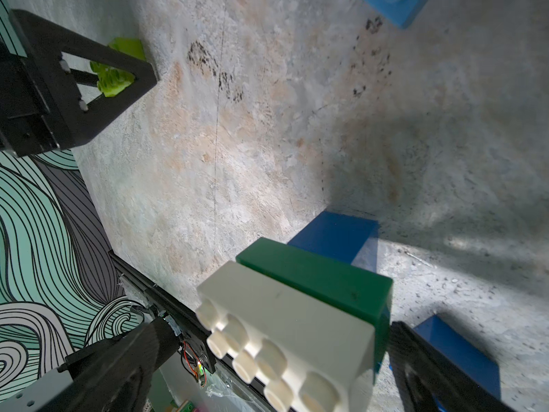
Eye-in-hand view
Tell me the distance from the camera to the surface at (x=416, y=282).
4.7 inches.

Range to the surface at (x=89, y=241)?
21.6 inches.

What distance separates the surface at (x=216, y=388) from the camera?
14.5 inches.

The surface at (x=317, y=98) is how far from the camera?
4.7 inches.

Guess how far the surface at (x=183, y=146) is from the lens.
8.2 inches.

